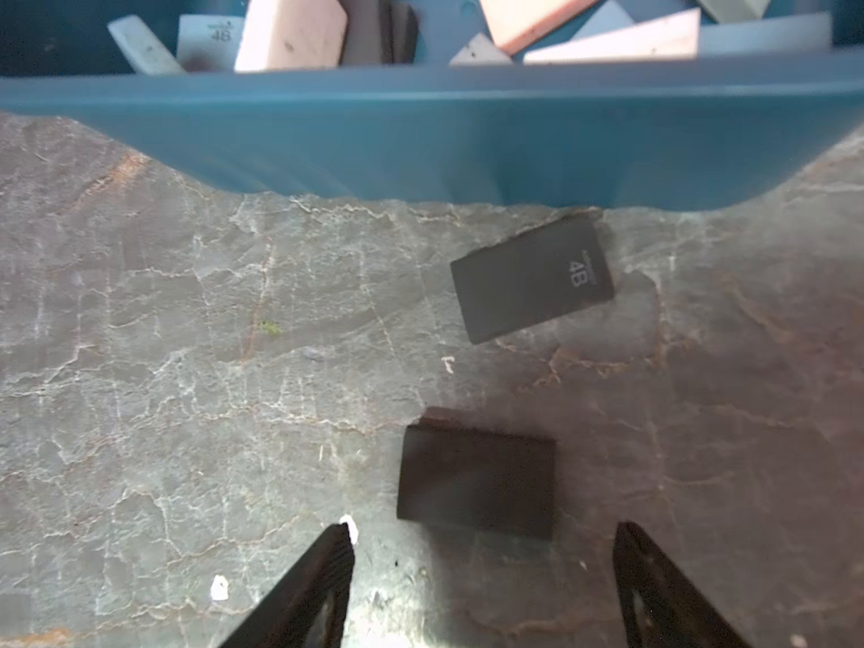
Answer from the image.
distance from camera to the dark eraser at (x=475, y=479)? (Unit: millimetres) 106 mm.
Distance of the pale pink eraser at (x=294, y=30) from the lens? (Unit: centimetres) About 10.1 cm from the camera.
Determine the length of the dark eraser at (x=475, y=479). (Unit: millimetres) I'd say 44 mm.
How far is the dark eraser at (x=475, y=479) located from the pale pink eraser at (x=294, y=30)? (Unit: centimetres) Estimated: 12.3 cm.
